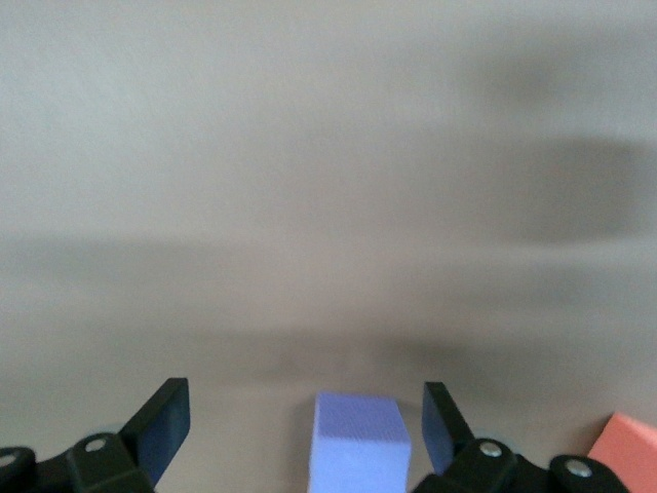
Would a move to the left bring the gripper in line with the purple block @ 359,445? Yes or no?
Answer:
No
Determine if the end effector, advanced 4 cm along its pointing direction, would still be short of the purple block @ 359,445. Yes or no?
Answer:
Yes
